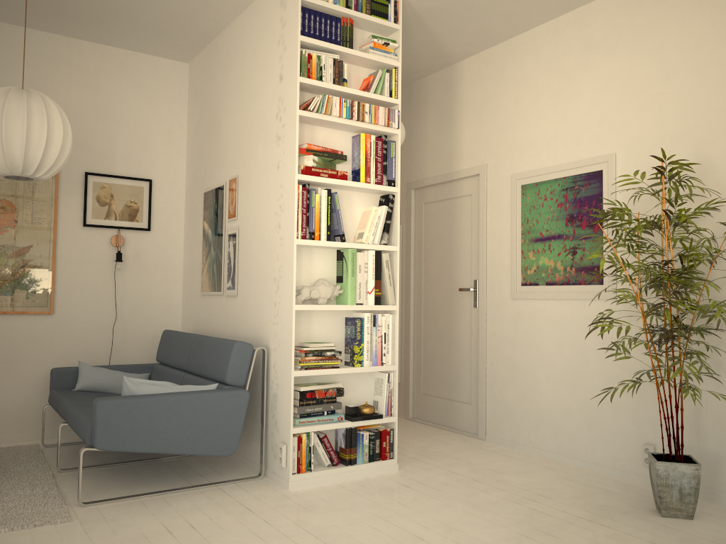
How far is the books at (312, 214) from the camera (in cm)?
356.7
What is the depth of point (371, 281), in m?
3.757
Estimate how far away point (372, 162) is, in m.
3.804
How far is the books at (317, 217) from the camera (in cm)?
357.5
